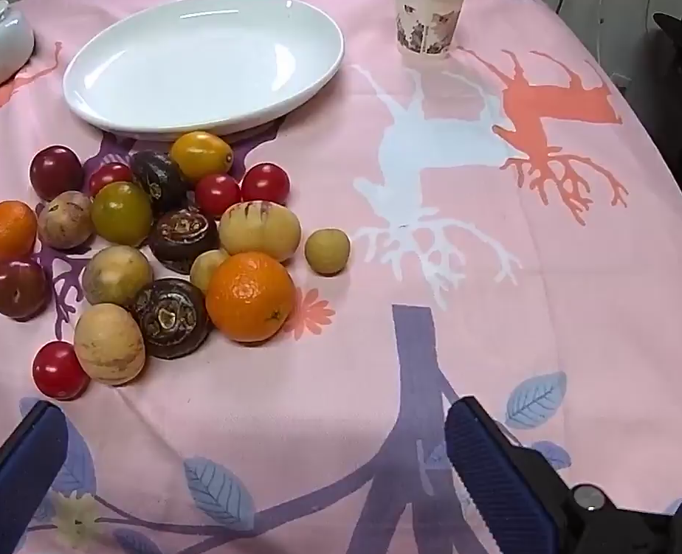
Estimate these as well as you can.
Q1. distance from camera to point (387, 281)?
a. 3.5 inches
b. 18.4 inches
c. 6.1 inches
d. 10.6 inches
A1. d. 10.6 inches

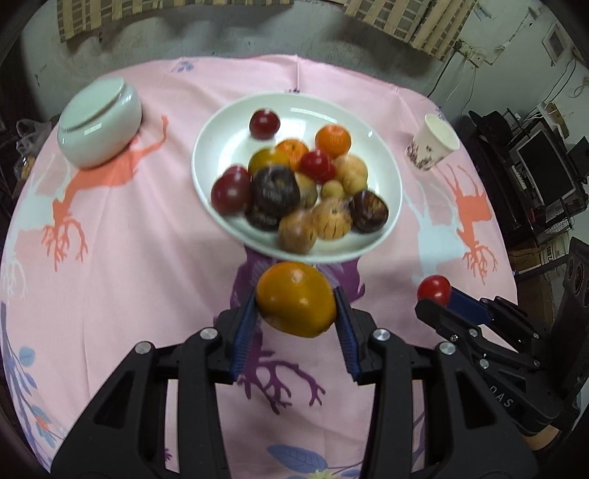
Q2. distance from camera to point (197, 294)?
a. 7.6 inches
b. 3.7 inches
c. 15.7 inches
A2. a. 7.6 inches

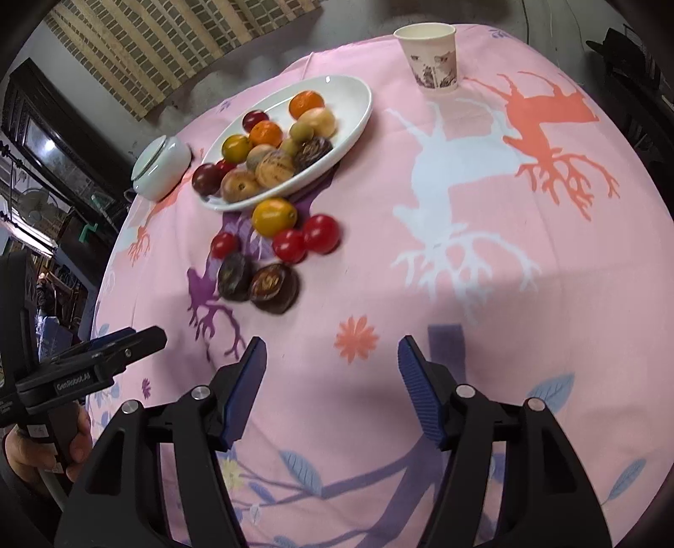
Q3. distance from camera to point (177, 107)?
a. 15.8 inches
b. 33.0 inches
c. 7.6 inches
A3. b. 33.0 inches

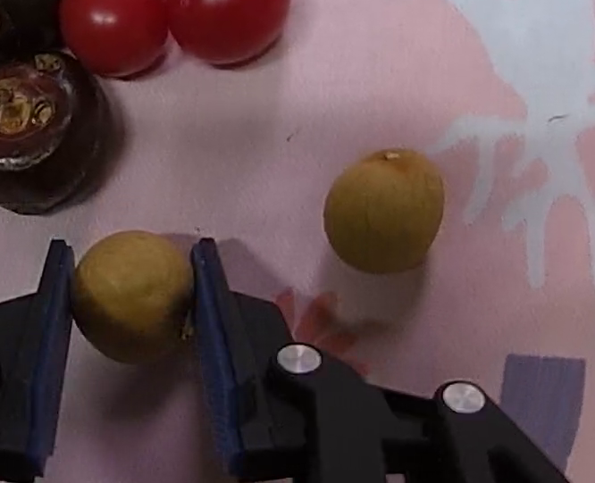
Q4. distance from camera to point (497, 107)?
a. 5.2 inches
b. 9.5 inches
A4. a. 5.2 inches

